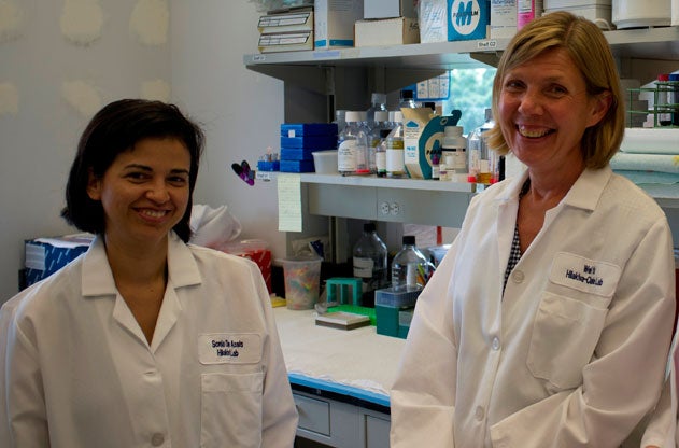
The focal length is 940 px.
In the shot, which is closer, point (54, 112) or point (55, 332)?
point (55, 332)

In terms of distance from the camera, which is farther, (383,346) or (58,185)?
(58,185)

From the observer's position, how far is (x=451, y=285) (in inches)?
75.7

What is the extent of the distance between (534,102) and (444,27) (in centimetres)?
117

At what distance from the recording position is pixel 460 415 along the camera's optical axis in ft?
6.04

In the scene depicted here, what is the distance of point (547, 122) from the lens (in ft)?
5.70

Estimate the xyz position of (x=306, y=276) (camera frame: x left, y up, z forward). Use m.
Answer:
(0.12, -0.19, 3.44)

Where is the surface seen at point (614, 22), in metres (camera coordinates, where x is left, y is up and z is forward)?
(-0.71, 0.52, 2.42)

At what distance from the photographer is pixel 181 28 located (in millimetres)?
3908

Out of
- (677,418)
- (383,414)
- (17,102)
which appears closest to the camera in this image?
(677,418)

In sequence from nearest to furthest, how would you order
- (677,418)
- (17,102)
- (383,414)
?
(677,418) < (383,414) < (17,102)

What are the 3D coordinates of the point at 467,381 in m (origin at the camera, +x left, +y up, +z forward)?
(-0.25, -0.31, 1.83)

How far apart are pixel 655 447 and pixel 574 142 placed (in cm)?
56

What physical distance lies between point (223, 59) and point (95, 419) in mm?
2350

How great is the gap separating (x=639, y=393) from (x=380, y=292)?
143 cm

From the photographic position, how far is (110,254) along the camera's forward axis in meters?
1.76

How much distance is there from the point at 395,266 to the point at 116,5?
1.56m

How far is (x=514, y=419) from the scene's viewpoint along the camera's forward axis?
1.72m

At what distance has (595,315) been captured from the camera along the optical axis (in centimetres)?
167

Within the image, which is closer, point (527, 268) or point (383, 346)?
point (527, 268)

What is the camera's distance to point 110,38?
3.74m

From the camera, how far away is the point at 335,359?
2803 mm

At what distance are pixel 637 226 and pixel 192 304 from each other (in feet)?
2.70
